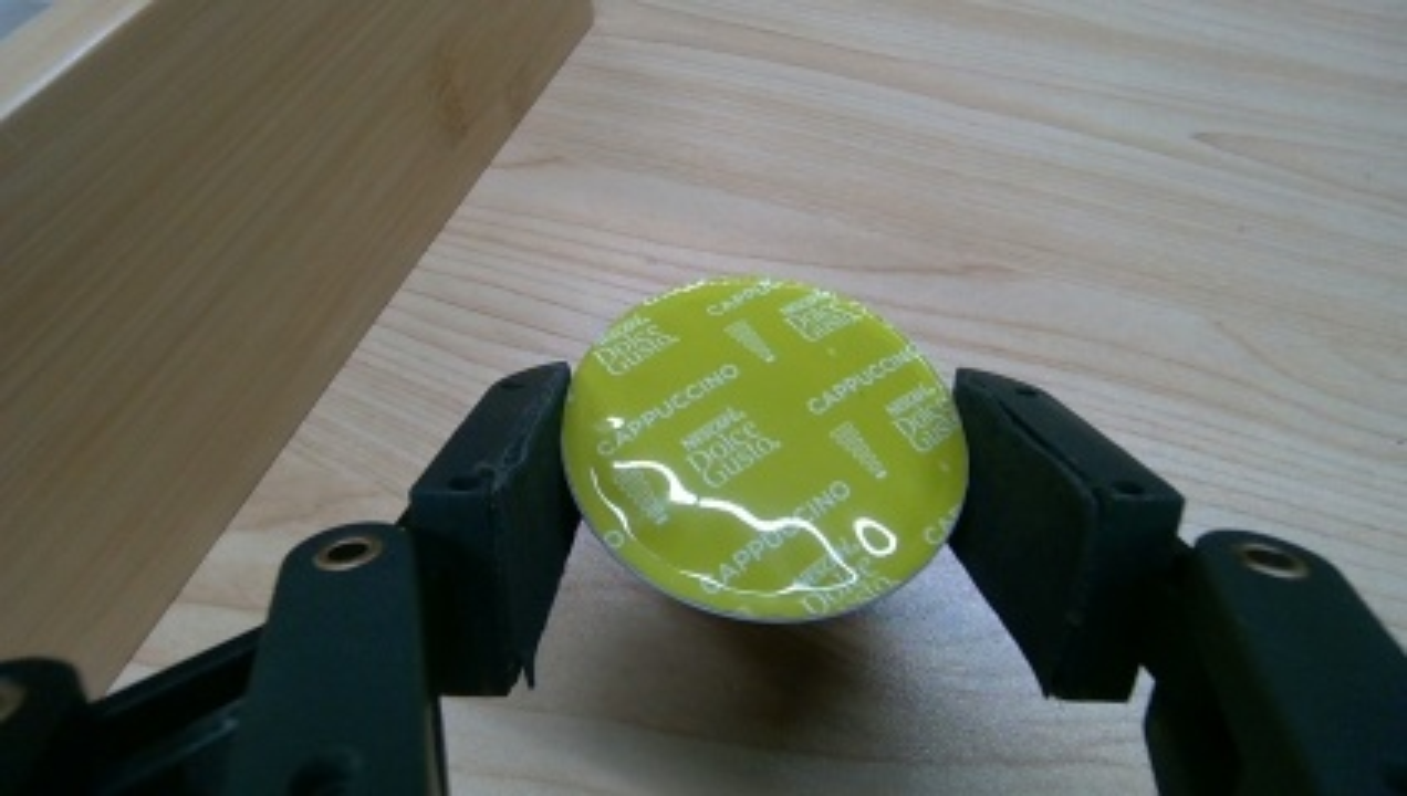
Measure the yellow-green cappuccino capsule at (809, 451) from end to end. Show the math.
Physical size: about 4.7 cm
Edge pixels: (565, 451), (963, 451)
Size in the image = 963 - 565 = 398 px
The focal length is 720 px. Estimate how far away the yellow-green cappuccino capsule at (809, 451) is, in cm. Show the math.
Distance from the camera = focal length * physical size / size in the image = 720 * 4.7 / 398 = 8.5 cm
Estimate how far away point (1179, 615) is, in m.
0.067
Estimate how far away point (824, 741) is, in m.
0.117
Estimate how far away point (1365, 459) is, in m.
0.140
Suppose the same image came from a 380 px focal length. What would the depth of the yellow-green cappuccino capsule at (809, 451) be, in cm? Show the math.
Distance from the camera = focal length * physical size / size in the image = 380 * 4.7 / 398 = 4.5 cm
